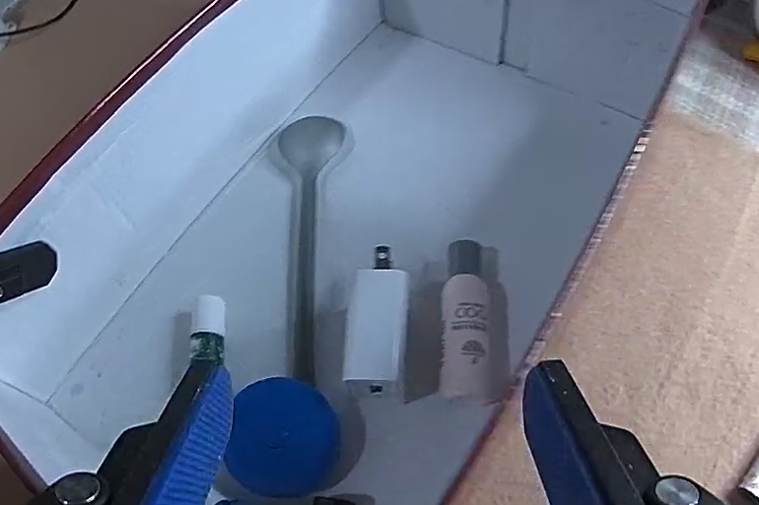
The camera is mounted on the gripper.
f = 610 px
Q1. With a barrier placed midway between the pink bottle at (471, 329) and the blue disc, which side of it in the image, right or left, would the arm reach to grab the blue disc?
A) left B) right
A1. A

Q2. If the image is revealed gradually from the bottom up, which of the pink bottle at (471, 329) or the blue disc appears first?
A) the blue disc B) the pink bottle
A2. A

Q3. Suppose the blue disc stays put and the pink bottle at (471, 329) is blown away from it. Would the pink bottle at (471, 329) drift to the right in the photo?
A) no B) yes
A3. B

